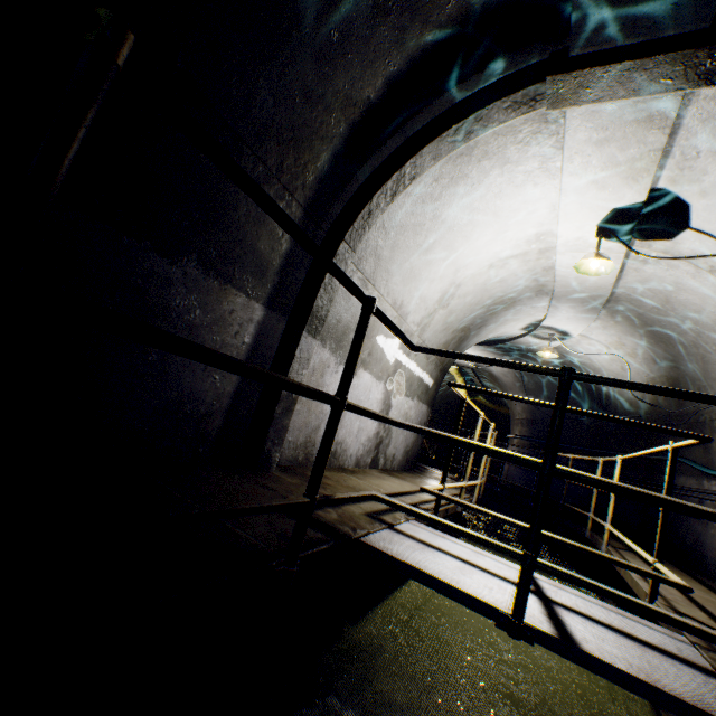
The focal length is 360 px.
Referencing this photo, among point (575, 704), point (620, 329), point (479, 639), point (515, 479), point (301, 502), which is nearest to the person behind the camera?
point (301, 502)

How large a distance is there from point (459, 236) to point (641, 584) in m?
4.12

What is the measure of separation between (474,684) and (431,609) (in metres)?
1.03

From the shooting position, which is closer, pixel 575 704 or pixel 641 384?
pixel 641 384

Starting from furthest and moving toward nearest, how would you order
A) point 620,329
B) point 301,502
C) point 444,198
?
point 620,329
point 444,198
point 301,502

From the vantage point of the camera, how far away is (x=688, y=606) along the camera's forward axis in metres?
2.91

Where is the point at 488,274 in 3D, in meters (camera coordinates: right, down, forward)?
(2.10, -1.35, 5.78)

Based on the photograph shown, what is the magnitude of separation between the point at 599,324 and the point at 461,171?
514cm

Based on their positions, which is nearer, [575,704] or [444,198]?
[575,704]

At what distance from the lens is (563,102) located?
2.94m

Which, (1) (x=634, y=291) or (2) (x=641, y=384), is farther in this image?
(1) (x=634, y=291)

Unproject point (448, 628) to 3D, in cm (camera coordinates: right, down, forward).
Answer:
(87, 261, 346)

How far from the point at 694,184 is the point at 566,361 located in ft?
21.1

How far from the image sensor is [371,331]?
184 inches

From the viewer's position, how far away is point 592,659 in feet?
5.17

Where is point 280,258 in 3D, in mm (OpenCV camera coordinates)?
(-663, -844, 3053)

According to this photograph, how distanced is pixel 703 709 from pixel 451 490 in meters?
4.57

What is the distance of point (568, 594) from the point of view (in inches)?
91.7

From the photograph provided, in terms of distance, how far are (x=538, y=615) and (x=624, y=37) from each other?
12.4ft

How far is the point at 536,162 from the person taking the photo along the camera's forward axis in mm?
3834

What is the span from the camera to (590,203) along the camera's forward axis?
4074 mm

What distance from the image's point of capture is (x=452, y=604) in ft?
13.2

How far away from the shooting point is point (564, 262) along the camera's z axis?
5320 mm
